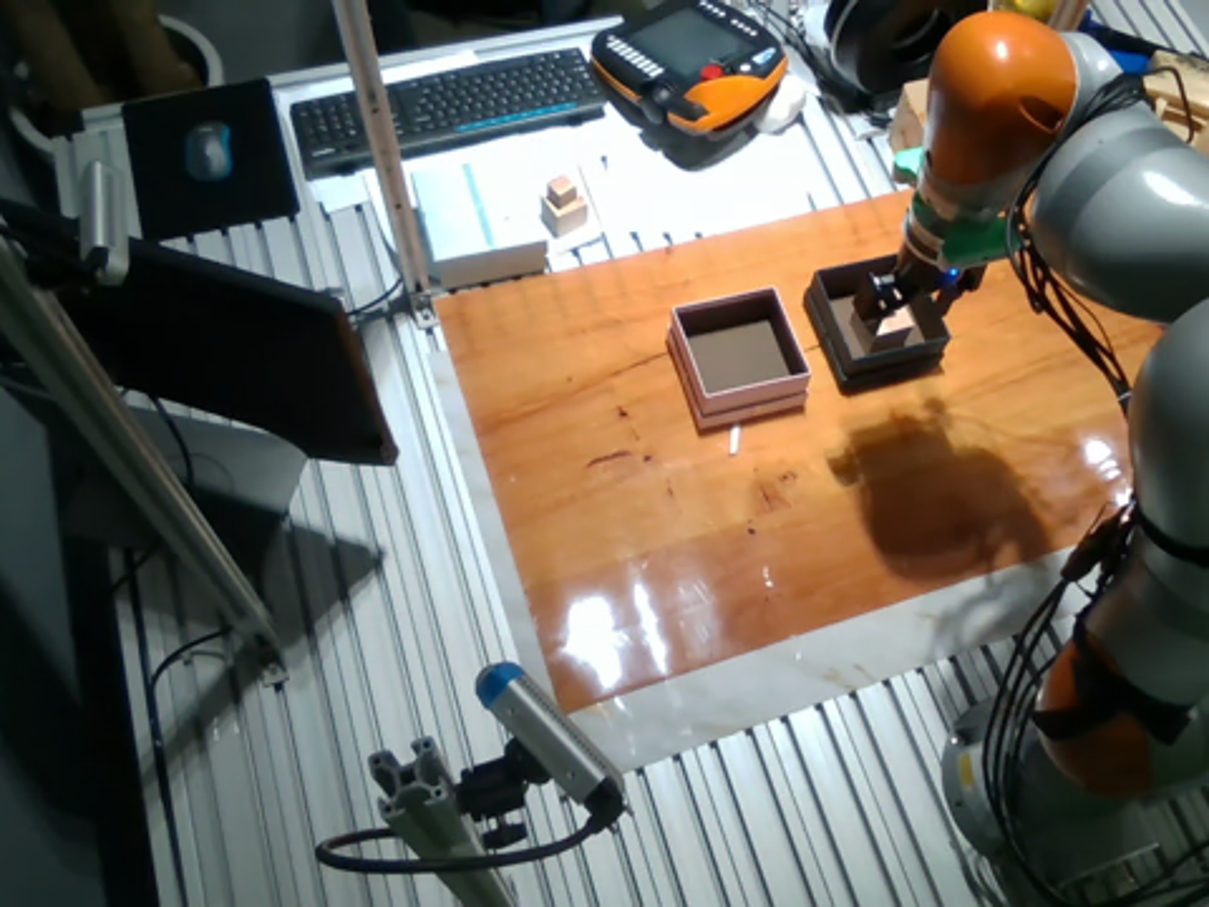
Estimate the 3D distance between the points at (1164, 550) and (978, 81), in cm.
41.4
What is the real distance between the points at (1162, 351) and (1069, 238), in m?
0.159
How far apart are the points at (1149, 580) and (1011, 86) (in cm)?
41.7
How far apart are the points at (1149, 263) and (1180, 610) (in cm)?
26.1
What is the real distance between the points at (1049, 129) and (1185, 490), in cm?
38.3
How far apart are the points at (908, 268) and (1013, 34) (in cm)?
31.0
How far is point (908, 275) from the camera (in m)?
1.226
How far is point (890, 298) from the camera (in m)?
1.272
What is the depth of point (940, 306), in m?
1.344
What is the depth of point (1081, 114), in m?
1.001
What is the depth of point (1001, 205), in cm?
109.0
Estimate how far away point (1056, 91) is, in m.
0.965
